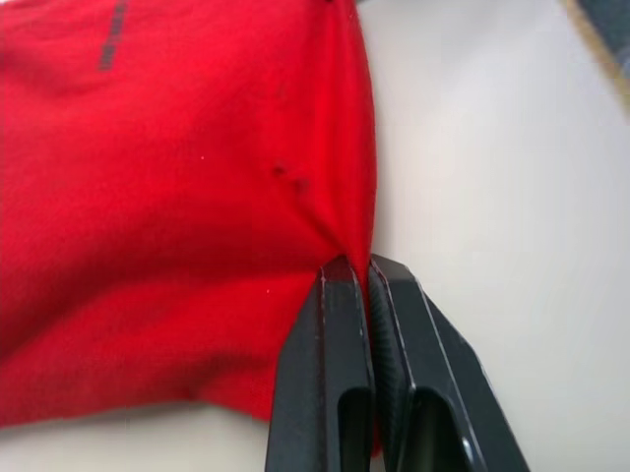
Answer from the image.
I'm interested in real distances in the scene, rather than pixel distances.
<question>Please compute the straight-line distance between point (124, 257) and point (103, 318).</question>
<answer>Around 1.7 centimeters.</answer>
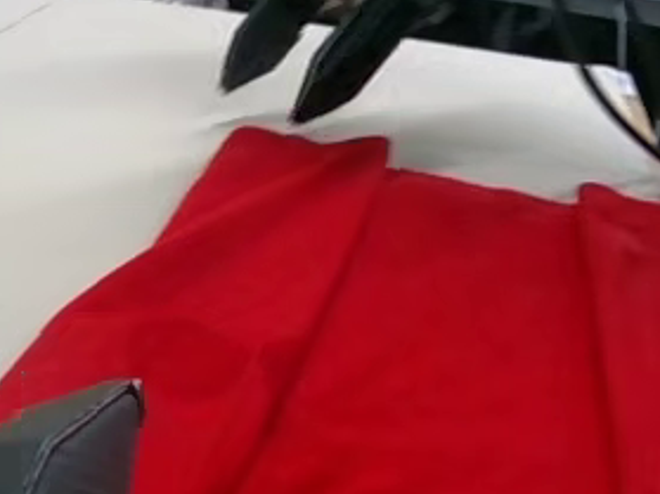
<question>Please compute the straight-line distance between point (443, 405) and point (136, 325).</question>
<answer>Around 9.9 centimeters.</answer>
